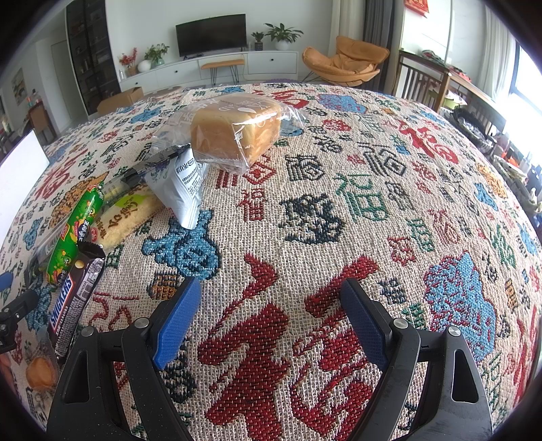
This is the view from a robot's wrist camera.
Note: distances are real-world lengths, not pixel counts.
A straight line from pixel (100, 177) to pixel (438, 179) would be 41 cm long.
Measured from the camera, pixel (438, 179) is 19 cm away.
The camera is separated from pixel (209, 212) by 15 cm.
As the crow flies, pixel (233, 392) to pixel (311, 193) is 15 cm.
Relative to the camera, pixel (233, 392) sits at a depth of 8 cm.
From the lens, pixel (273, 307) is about 11 cm away.
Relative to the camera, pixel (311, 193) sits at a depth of 17 cm.
